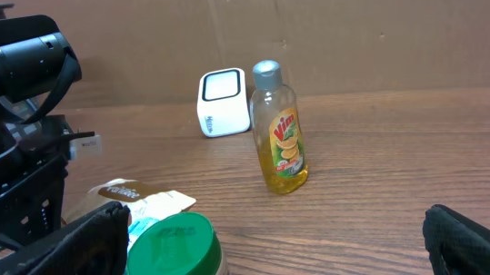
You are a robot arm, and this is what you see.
Question: How far forward along the tool axis does the yellow bottle seen at 273,102 sit relative to the gripper's fingertips? (Unit: centimeters) Number only.
Answer: 23.2

Question: Which way is the yellow bottle seen at 273,102 from the fingertips, left or right, and how far? (Unit: centimeters)
Answer: left 1.3

